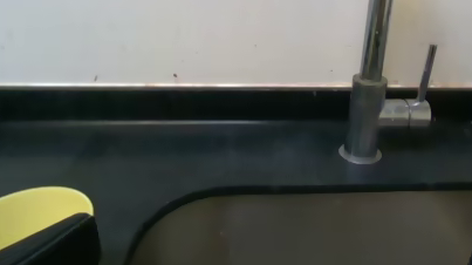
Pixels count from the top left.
1. Held up as a printed transparency and seen from its printed side, which side of the yellow cup would the faucet be on, right or left? Answer in JSON.
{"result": "right"}
2. By the rule that equal-sized things look smaller with distance, which of two equal-sized objects at these positions would seem largest, the faucet or the yellow cup? Answer in JSON.
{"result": "the yellow cup"}
3. Mirror the photo across its vertical centre line. From the faucet, which way is the yellow cup now, left or right? Answer in JSON.
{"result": "right"}
4. Which of the yellow cup or the faucet could a straight wire from the camera reach only using the longer length? Answer in JSON.
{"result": "the faucet"}
